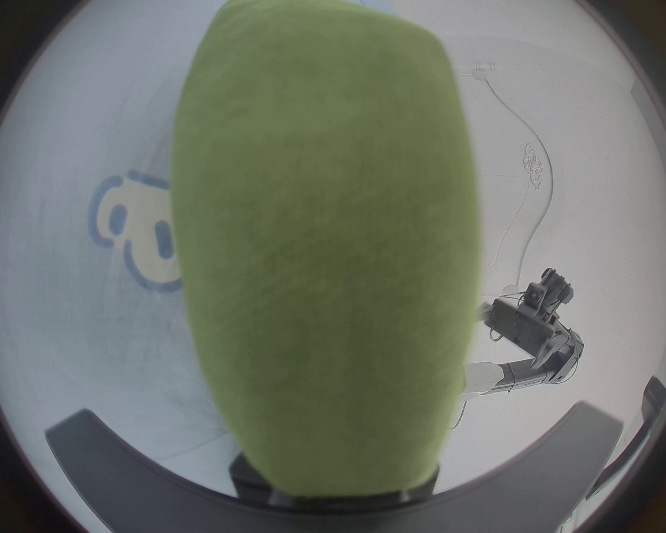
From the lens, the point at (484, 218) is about 0.632 metres away.
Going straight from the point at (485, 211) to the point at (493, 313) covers 0.680 metres.
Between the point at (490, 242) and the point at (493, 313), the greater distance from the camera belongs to the point at (490, 242).
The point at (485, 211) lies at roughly 0.628 metres from the camera.
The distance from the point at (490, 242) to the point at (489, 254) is 0.050 metres.
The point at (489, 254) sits 0.632 metres from the camera.
